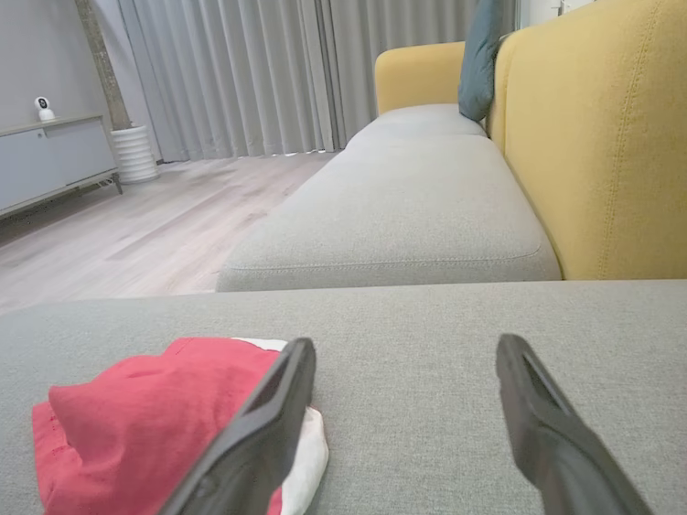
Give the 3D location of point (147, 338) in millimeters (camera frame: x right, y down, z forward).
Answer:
(-194, 82, 466)

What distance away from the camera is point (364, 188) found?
97.0 centimetres

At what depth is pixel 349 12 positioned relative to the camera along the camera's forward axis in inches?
141.67

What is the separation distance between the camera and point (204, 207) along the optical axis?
2609 millimetres

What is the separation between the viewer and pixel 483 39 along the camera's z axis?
1.744 meters

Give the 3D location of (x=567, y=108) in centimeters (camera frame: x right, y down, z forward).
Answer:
(34.6, -23.1, 69.0)

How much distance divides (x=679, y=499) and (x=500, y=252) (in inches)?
19.02

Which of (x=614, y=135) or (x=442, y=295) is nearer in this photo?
(x=442, y=295)

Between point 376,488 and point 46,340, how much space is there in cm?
42.8

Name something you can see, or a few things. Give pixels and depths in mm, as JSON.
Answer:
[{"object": "garment", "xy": [125, 443], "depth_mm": 213}]

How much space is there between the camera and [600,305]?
0.402 m

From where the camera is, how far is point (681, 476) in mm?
218

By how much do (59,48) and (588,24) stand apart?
3.604 m

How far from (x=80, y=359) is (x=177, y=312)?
107mm

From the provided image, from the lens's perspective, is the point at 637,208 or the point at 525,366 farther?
the point at 637,208

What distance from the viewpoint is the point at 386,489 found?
0.806 feet

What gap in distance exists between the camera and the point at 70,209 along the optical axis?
3.013 meters

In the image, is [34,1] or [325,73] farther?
[325,73]
